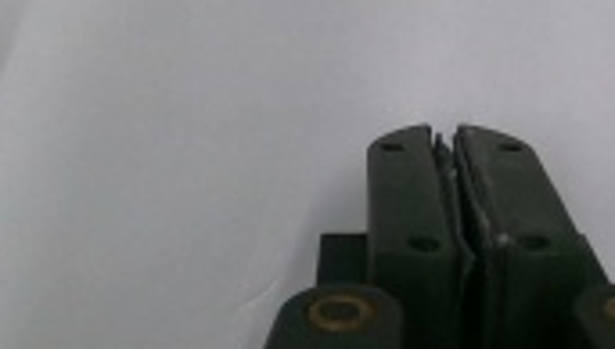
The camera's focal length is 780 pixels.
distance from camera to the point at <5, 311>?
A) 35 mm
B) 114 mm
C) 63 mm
B
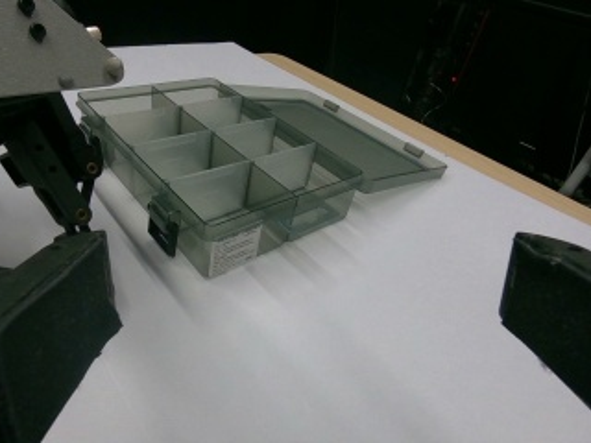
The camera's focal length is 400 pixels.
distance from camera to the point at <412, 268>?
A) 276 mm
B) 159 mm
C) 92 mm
A
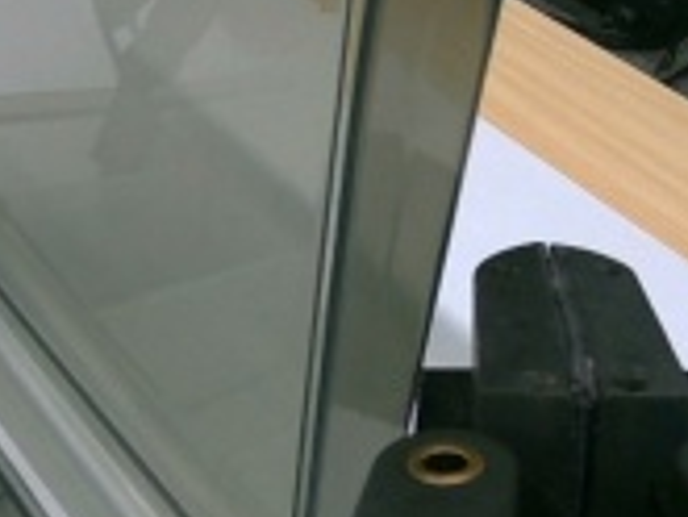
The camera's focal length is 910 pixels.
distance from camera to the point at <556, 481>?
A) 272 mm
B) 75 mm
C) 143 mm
B
